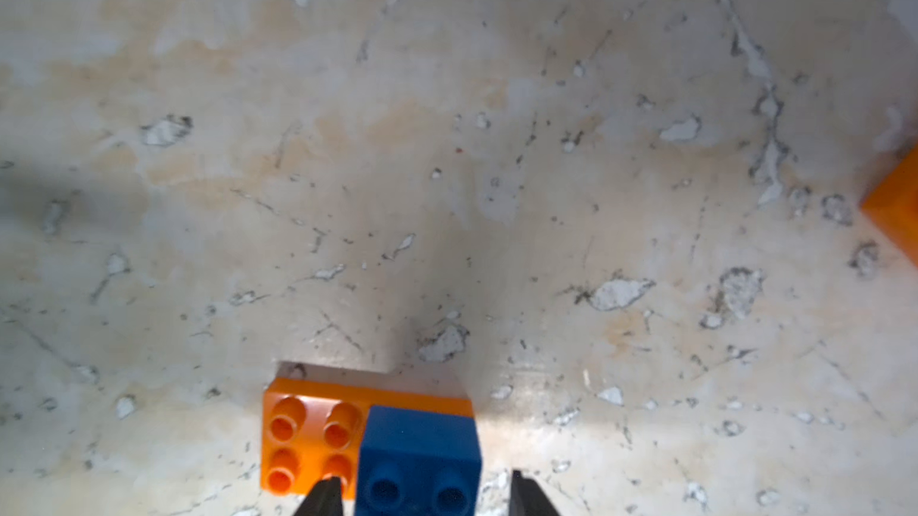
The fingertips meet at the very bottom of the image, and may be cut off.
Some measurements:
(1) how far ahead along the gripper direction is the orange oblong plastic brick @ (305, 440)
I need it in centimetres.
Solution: 2.0cm
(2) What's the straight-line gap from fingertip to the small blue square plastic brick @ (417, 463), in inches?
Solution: 0.4in
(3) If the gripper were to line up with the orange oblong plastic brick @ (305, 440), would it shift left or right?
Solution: left
